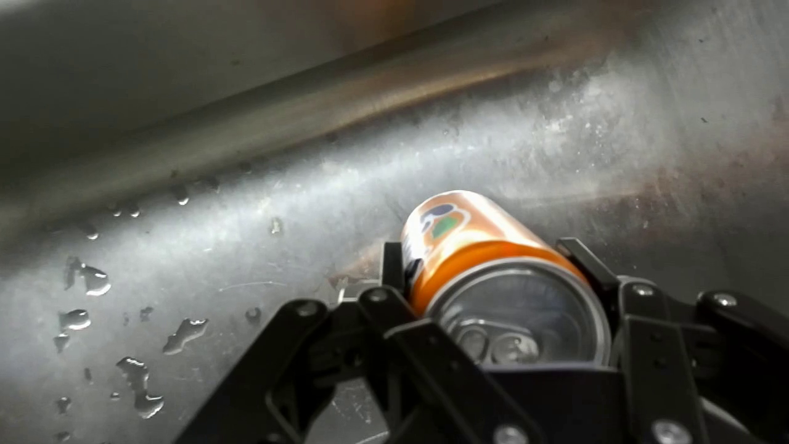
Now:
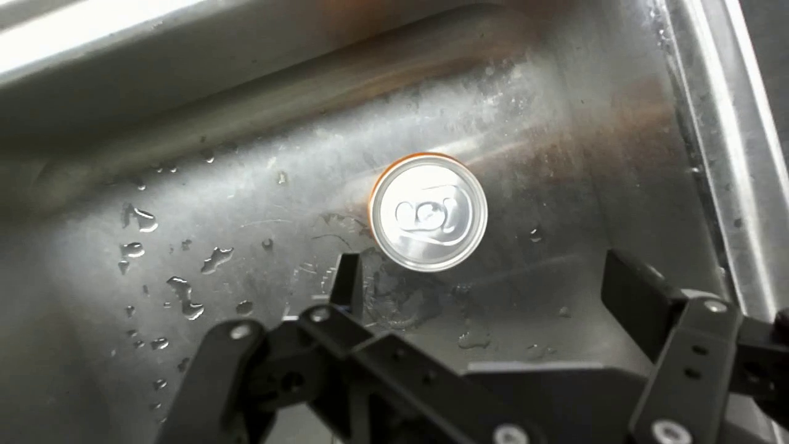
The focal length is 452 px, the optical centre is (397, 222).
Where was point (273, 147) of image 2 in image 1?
[267, 184]
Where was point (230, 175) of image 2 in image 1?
[207, 221]
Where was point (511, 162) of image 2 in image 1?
[585, 208]
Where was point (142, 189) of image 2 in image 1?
[93, 238]
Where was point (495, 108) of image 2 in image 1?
[562, 135]
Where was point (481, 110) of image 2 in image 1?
[542, 139]
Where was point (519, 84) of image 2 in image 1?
[597, 104]
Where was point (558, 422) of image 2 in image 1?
on the gripper
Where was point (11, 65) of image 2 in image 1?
out of view
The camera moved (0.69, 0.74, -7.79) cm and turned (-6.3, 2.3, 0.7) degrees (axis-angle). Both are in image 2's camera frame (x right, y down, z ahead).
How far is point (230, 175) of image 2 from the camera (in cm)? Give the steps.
In image 1: (207, 221)
Lens distortion: small
Corrected for the turn = (207, 221) rotated by (6.3, -2.3, -0.7) degrees = (184, 173)
Disparity in x = 184 − 230 = -46 px
Pixels from centre = 184 − 397 = -213 px
Depth = (focal length × move right − pixels from centre × move ahead) / disparity = (452 × 0.69 − (-213) × (-7.79)) / (-46) = (311.88 − 1659.27) / (-46) = -1347.39 / (-46) = 29.3 cm
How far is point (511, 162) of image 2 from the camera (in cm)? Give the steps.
In image 1: (585, 208)
Lens distortion: small
Corrected for the turn = (585, 208) rotated by (6.3, -2.3, -0.7) degrees = (565, 156)
Disparity in x = 565 − 511 = 54 px
Pixels from centre = 565 − 397 = 168 px
Depth = (focal length × move right − pixels from centre × move ahead) / disparity = (452 × 0.69 − 168 × (-7.79)) / 54 = (311.88 − (-1308.72)) / 54 = 1620.6 / 54 = 30.0 cm
